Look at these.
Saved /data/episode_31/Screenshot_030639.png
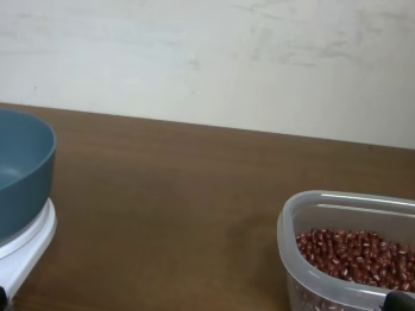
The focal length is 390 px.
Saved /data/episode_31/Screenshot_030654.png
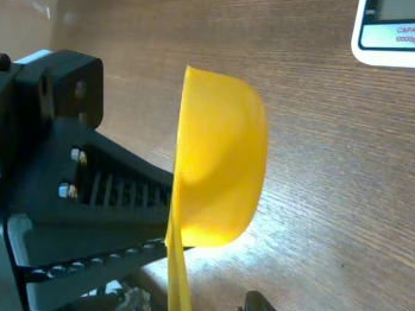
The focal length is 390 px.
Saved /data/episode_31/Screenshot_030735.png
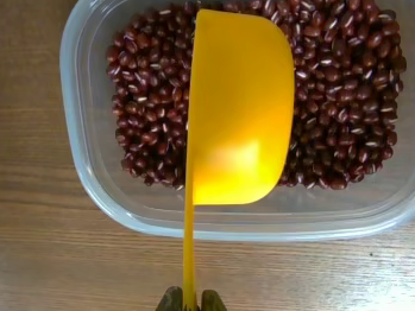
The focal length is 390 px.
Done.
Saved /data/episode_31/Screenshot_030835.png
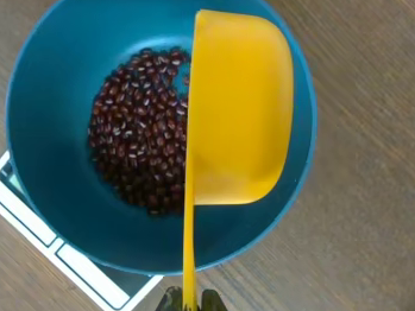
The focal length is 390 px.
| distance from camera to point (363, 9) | 31.3 cm. |
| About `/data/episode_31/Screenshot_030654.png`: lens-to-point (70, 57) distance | 19.7 cm. |
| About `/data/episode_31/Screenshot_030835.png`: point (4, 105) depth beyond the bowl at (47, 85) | 8.3 cm. |
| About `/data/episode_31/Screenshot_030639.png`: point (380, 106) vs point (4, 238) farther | Point (380, 106). |
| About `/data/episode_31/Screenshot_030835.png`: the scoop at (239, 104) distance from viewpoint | 11.2 cm. |
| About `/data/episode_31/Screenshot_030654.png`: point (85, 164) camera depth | 15.0 cm. |
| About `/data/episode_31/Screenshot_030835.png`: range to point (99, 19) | 23.1 cm. |
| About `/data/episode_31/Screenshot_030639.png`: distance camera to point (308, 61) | 57.3 cm. |
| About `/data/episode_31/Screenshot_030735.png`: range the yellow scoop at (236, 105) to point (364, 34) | 9.5 cm. |
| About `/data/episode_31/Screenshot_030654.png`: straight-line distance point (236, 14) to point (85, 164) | 24.9 cm. |
